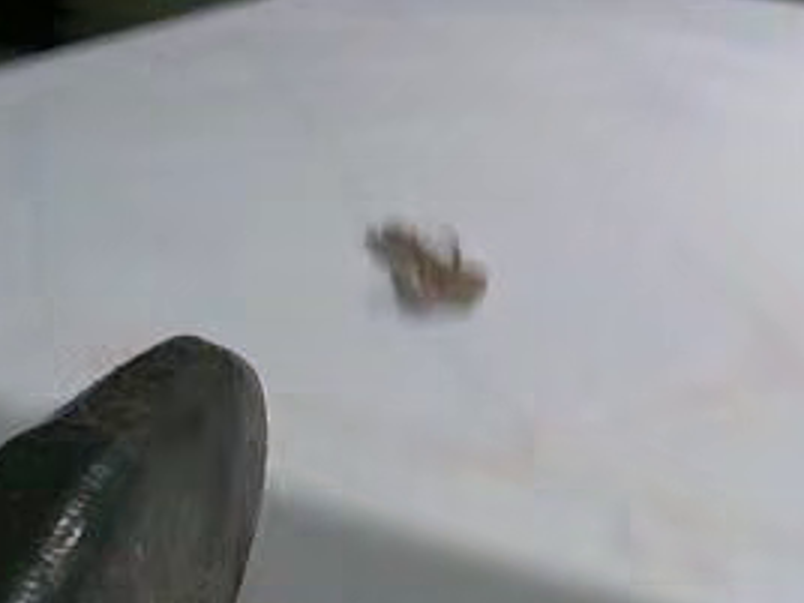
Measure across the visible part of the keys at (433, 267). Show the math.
Physical size: about 3.3 cm
Edge pixels: (382, 267), (484, 267)
Size in pixels = 484 - 382 = 102 px
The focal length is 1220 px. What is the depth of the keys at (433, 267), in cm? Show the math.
Depth = focal length * physical size / size in pixels = 1220 * 3.3 / 102 = 39.5 cm
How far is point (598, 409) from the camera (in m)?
0.33
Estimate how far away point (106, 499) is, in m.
0.07
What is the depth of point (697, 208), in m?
0.48
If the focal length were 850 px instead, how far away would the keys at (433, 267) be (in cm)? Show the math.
Depth = focal length * physical size / size in pixels = 850 * 3.3 / 102 = 27.5 cm
